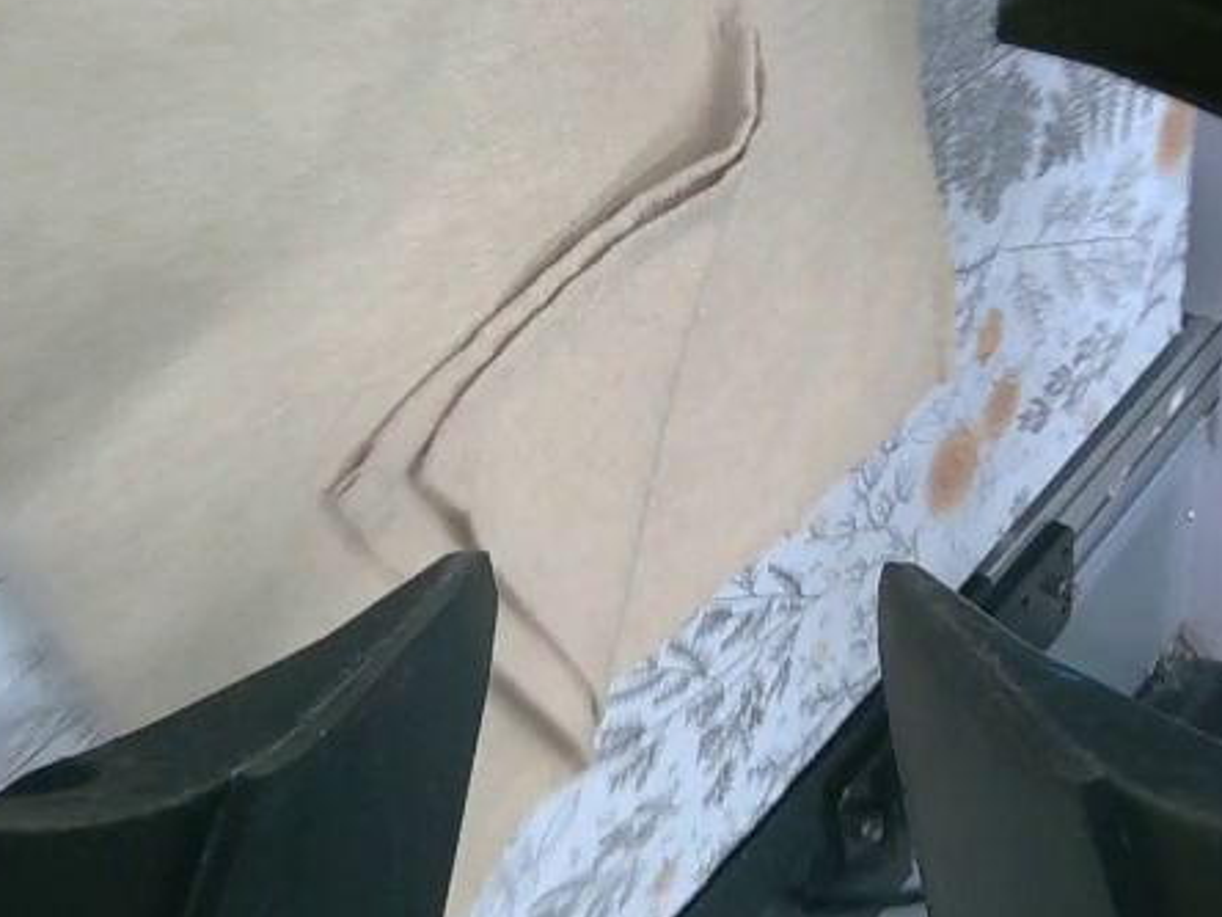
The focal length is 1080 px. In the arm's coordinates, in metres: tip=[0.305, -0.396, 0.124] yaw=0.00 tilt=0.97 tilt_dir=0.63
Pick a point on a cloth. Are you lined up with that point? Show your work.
Cloth: pixel (367, 177)
Spot straight below the gripper: (284, 415)
Error right in the image: about 0.024 m
Error up in the image: about 0.044 m
Image right, in the arm's axes = (cos(yaw), sin(yaw)) = (cos(0.00), sin(0.00)) = (1.000, 0.000)
Image up, in the arm's axes = (-sin(yaw), cos(yaw)) = (0.000, 1.000)
Move = error right * image right + error up * image up = 0.024 * (1.000, 0.000) + 0.044 * (0.000, 1.000) = (0.024, 0.044) m
Goal = tip + move = (0.305, -0.396) + (0.024, 0.044) = (0.329, -0.352) m
Length of the move = sqrt(0.024^2 + 0.044^2) = 0.050 m
Lined up (within 0.02 m)? 0.050 >= 0.02, so no
